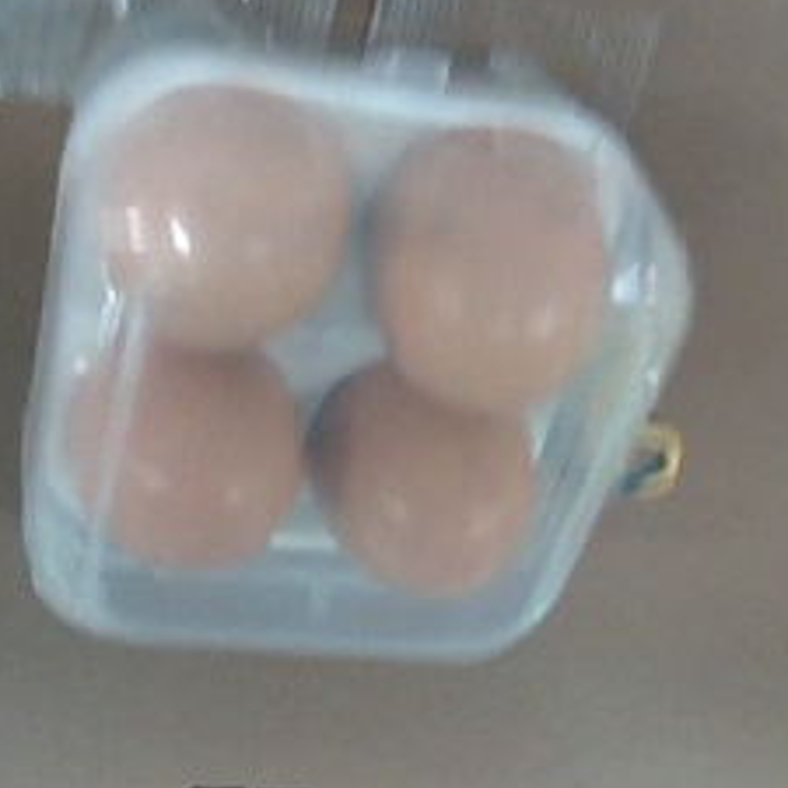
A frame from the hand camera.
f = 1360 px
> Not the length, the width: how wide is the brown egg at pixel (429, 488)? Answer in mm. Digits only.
44
